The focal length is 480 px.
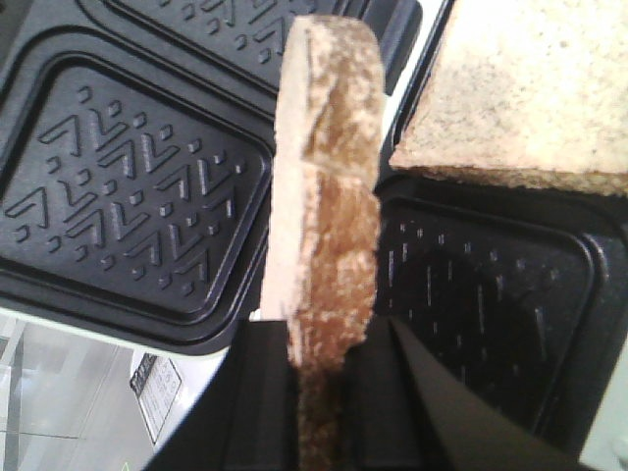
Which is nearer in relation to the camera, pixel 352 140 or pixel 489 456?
pixel 489 456

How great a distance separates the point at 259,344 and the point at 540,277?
0.104 meters

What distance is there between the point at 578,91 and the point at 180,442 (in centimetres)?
15.0

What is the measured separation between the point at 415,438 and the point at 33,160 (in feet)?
0.644

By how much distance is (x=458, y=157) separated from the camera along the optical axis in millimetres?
184

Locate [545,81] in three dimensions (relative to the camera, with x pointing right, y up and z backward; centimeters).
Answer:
(8.0, 4.8, -16.6)

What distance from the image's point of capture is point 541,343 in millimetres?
155

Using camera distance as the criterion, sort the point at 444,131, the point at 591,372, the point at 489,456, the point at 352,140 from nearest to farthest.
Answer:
the point at 489,456
the point at 352,140
the point at 591,372
the point at 444,131

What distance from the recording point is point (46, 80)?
0.207m

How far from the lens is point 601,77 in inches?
5.89

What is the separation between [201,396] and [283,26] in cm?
19.5

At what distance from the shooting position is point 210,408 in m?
0.092

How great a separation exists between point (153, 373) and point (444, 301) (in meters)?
0.443

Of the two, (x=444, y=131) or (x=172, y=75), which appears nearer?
(x=444, y=131)

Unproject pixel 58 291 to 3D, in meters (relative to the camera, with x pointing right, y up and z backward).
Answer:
(-0.113, -0.030, -0.218)

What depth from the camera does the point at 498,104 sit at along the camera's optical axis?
0.586ft

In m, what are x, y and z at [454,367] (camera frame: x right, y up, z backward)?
(0.053, -0.052, -0.178)

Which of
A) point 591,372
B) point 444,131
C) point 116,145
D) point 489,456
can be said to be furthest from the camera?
point 116,145

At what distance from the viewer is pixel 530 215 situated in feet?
0.561

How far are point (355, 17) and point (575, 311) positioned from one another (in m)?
0.178

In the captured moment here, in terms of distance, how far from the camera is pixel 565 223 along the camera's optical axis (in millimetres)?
159

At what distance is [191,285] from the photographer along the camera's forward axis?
0.239 metres
